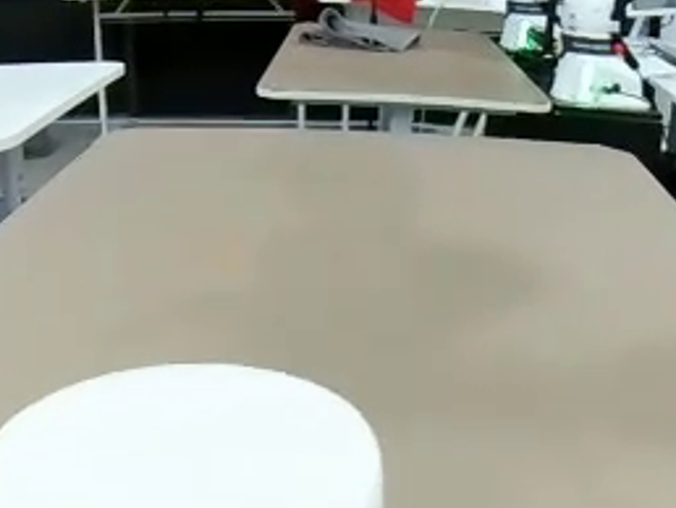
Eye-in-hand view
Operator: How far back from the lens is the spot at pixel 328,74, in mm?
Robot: around 2101 mm
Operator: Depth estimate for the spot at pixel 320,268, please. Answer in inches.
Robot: around 26.3 in
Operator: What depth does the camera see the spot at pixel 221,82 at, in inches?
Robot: around 200.3 in
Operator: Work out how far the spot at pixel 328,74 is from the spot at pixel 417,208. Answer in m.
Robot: around 1.344 m
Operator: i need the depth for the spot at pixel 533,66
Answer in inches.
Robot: around 96.3 in
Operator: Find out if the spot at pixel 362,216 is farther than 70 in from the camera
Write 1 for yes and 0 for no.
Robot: 0
